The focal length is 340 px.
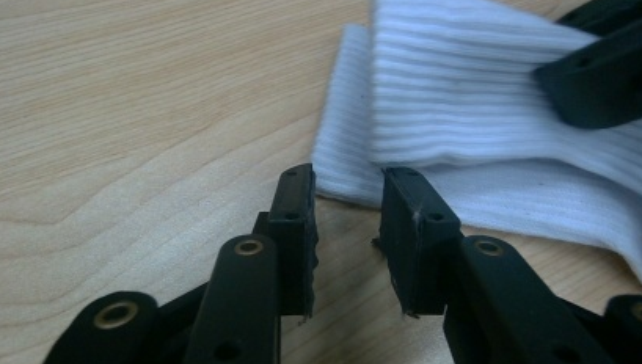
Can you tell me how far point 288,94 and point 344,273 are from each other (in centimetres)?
7.1

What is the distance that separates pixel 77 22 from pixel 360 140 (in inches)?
5.37

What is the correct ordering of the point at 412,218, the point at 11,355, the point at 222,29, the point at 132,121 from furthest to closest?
the point at 222,29 > the point at 132,121 > the point at 11,355 > the point at 412,218

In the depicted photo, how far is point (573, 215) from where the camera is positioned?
0.321 feet

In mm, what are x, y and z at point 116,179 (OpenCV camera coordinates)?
(-71, -1, 116)

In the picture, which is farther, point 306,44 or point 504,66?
point 306,44

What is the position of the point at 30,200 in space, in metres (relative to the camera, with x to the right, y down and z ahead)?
(-0.098, 0.006, 0.113)

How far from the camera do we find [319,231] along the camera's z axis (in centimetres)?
11.1

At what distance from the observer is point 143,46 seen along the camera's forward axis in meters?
0.141

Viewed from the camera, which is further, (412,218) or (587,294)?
(587,294)

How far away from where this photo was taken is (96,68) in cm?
13.6

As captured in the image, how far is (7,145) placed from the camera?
12.1 centimetres

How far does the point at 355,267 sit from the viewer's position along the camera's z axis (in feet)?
0.348

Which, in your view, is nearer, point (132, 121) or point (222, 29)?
point (132, 121)

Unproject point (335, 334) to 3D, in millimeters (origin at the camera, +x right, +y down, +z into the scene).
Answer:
(4, 44, 98)

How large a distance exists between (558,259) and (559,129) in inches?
1.73

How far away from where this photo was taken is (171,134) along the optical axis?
4.89 inches

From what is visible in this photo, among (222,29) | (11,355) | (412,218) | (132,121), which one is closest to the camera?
(412,218)

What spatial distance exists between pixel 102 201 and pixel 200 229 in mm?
36

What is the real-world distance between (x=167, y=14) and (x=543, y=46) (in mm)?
145

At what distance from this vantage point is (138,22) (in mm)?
147

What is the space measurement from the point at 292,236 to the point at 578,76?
2.78 inches

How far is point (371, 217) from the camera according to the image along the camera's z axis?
110 millimetres
